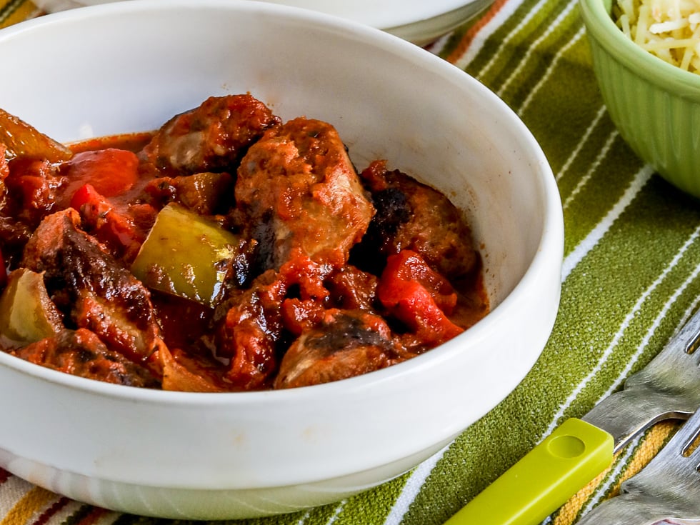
The sausage piece located at [302, 195] sits 57 centimeters from the camera.
The width across the green bell pepper chunk located at [185, 256] works out to 2 centimeters.
The distance between the lens and the green bell pepper chunk located at [185, 256] is 56 centimeters.
The sausage piece located at [302, 195] measures 3 centimeters across.
The estimated distance from the green bell pepper chunk located at [185, 256] to the sausage piece located at [302, 195] is 3 centimeters.
